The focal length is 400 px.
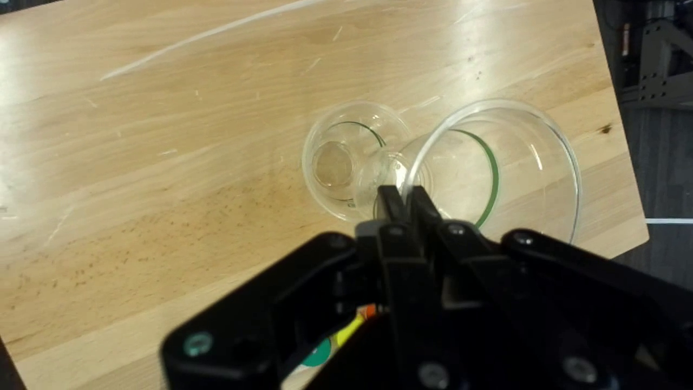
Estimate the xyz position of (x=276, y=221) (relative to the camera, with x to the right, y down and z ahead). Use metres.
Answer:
(-0.071, 0.025, 0.400)

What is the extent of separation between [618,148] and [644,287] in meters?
0.477

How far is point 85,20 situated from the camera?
1.196ft

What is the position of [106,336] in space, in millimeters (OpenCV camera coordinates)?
(-224, 130, 370)

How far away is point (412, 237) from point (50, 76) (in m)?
0.392

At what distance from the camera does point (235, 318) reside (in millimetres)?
88

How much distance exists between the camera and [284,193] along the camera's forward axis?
15.80 inches

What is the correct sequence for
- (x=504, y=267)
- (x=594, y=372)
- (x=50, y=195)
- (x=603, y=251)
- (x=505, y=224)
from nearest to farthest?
(x=594, y=372), (x=504, y=267), (x=50, y=195), (x=505, y=224), (x=603, y=251)

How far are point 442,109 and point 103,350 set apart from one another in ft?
1.361

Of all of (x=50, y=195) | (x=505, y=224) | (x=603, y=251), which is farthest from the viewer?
(x=603, y=251)

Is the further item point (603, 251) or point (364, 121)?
point (603, 251)

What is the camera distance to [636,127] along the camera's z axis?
1555 millimetres

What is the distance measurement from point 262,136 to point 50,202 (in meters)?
0.199

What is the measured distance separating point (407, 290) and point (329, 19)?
38.1 cm

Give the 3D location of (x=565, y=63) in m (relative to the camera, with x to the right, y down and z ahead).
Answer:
(0.257, -0.157, 0.470)

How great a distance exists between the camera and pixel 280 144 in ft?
1.314

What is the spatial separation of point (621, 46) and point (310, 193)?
5.239ft

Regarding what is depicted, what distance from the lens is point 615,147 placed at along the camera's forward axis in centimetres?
49.0

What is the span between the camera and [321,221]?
0.409m

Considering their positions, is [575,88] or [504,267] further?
[575,88]

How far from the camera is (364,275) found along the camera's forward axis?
0.121 metres

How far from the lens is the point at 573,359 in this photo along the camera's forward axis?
0.228 feet
